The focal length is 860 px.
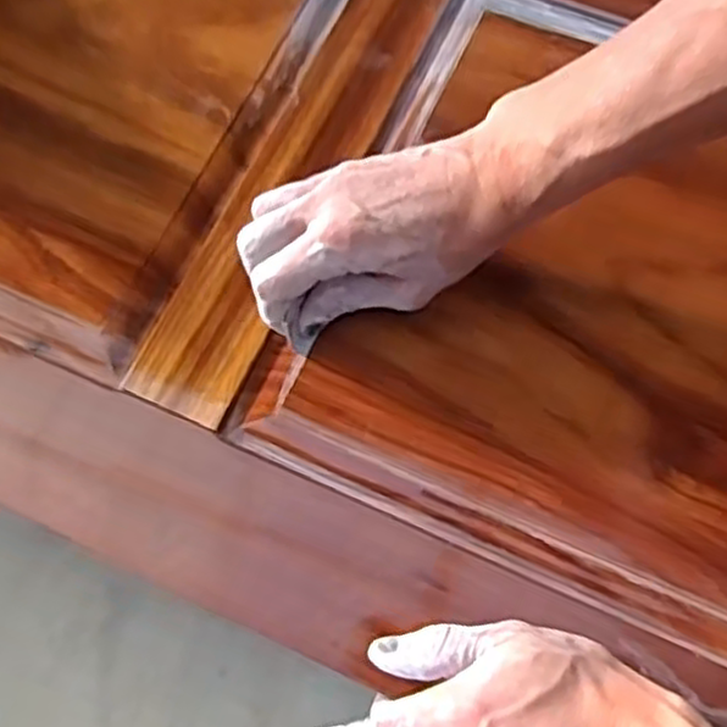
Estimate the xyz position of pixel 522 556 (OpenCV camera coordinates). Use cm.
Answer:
(7.8, 9.6, 42.5)

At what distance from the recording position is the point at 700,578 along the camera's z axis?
1.371ft

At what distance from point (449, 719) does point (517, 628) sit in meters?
0.050

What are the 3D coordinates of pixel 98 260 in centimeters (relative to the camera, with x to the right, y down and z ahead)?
(-14.9, -5.8, 47.5)

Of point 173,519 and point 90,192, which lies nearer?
point 173,519

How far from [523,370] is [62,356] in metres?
0.248

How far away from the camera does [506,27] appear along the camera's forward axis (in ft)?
1.745

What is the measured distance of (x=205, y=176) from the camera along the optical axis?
498 mm

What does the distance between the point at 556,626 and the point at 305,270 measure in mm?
207

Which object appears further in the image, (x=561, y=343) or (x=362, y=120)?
(x=362, y=120)

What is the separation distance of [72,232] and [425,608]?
282 mm

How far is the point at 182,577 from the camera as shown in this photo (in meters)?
0.416

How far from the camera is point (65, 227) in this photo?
1.584ft

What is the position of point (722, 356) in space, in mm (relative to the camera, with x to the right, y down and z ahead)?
(189, -3, 456)

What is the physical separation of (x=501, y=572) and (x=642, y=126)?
215 mm

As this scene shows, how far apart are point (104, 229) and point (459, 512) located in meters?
0.253

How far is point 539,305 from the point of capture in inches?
18.43

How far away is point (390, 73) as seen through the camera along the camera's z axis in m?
0.528

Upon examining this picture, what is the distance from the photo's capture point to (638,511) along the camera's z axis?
0.429 m

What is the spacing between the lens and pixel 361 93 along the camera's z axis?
0.522 meters
